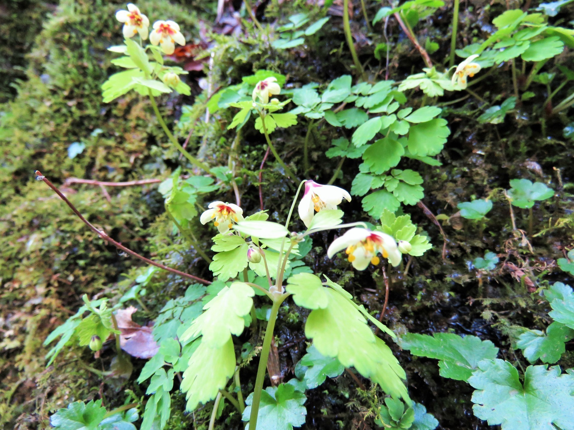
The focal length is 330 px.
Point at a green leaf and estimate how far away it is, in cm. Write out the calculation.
Pixel: (354, 344)
Edges: (314, 309), (409, 399)
Apparent span = √((409 − 314)² + (399 − 309)²) = 131 px
Actual span ≈ 2.5 cm
Distance = focal length × actual span / apparent span = 330 × 2.5 / 131 = 6.3 cm
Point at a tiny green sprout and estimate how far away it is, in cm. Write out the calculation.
Pixel: (528, 193)
Edges: (508, 193), (553, 192)
Apparent span = √((553 − 508)² + (193 − 192)²) = 45 px
Actual span ≈ 1.5 cm
Distance = focal length × actual span / apparent span = 330 × 1.5 / 45 = 11.0 cm
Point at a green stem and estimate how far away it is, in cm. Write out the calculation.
Pixel: (172, 138)
Edges: (148, 89), (207, 171)
Apparent span = √((207 − 148)² + (171 − 89)²) = 101 px
Actual span ≈ 4.0 cm
Distance = focal length × actual span / apparent span = 330 × 4.0 / 101 = 13.1 cm
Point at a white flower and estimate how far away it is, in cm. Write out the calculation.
Pixel: (366, 247)
Edges: (330, 244), (400, 252)
Apparent span = √((400 − 330)² + (252 − 244)²) = 70 px
Actual span ≈ 1.4 cm
Distance = focal length × actual span / apparent span = 330 × 1.4 / 70 = 6.6 cm
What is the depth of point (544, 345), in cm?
8.4
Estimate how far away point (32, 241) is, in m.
0.151
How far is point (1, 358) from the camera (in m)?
0.136
